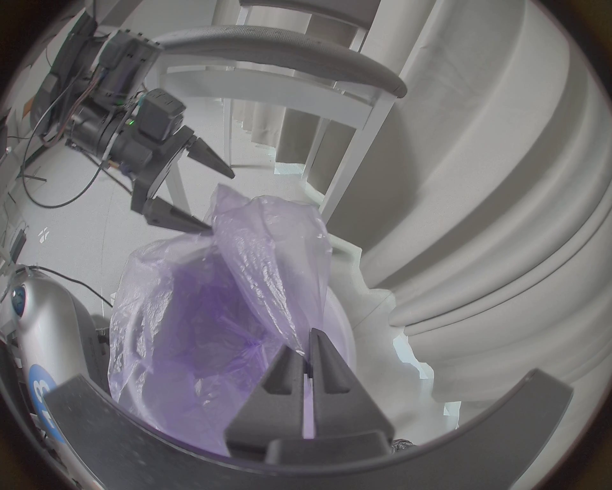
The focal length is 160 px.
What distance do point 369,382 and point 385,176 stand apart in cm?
50.0

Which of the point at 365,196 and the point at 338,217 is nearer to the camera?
the point at 365,196

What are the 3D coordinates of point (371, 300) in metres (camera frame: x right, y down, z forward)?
(0.194, 0.162, 0.460)

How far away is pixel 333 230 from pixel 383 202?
18.2 centimetres

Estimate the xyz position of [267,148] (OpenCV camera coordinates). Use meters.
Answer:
(-0.204, -0.512, 0.775)

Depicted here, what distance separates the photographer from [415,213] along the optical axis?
31.9 centimetres

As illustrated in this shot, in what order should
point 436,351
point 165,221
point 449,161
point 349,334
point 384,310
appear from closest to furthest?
point 165,221 < point 349,334 < point 449,161 < point 436,351 < point 384,310

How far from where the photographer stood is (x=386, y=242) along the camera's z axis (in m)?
0.40

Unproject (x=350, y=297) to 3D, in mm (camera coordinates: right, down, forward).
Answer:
(125, 147, 449)

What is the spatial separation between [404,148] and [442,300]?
1.077ft

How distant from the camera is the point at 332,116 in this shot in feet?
0.64

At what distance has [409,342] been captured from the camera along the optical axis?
0.38m

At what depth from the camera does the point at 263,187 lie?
610 mm

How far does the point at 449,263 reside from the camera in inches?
11.93

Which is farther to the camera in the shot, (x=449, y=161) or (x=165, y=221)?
(x=449, y=161)

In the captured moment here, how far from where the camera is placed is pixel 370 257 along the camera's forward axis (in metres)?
0.45

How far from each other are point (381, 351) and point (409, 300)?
6.24 inches

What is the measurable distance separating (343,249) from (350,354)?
416 millimetres

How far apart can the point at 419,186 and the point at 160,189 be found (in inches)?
32.83

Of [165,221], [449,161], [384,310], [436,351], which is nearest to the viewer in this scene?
[165,221]

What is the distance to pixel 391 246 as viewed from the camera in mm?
376

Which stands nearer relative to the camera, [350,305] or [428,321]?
[428,321]

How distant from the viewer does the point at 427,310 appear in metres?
0.31
